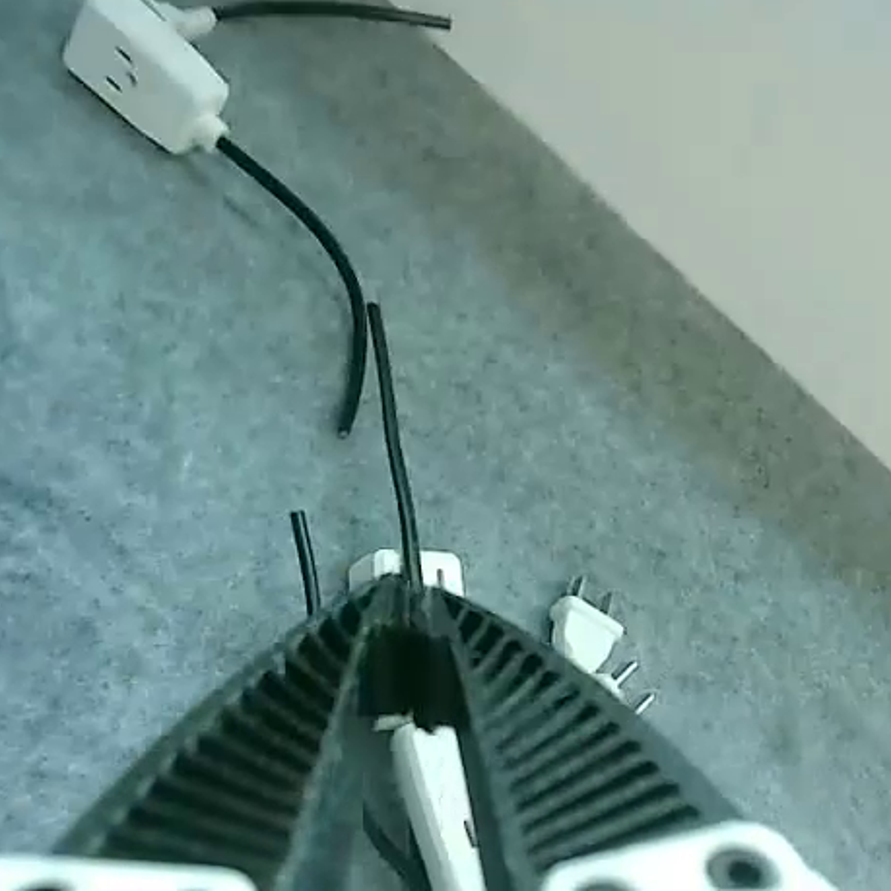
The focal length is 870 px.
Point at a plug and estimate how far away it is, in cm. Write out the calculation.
Pixel: (125, 51)
Edge pixels: (117, 110), (182, 36)
Apparent size = sqrt((182 - 117)^2 + (110 - 36)^2) = 98 px
Actual size: about 3.3 cm
Distance from the camera = focal length * actual size / apparent size = 870 * 3.3 / 98 = 29.3 cm
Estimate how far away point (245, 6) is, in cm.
34.7
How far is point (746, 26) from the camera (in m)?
0.36
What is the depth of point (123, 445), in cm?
24.7
